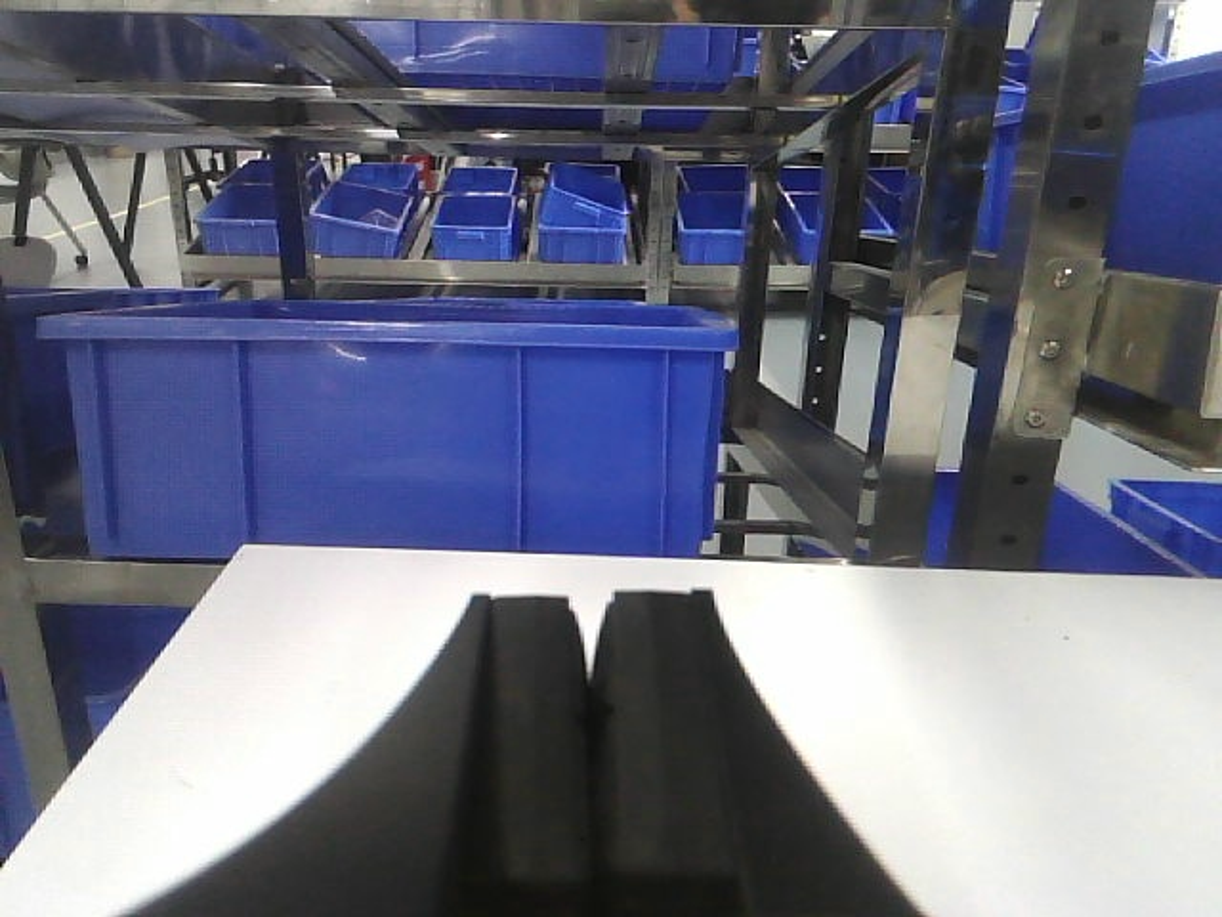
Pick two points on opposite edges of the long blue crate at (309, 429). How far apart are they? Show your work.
Real span ≈ 43.9 cm
Opposite edges: (76, 431), (719, 426)
Apparent span = √((719 − 76)² + (431 − 426)²) = 643 px
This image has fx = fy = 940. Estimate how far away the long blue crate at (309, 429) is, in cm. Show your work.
Distance = focal length × real span / apparent span = 940 × 43.9 / 643 = 64.2 cm
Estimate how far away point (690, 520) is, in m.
0.65
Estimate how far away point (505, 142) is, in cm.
113.7
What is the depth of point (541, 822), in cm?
7.8
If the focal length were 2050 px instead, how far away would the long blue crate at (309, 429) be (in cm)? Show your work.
Distance = focal length × real span / apparent span = 2050 × 43.9 / 643 = 140.0 cm
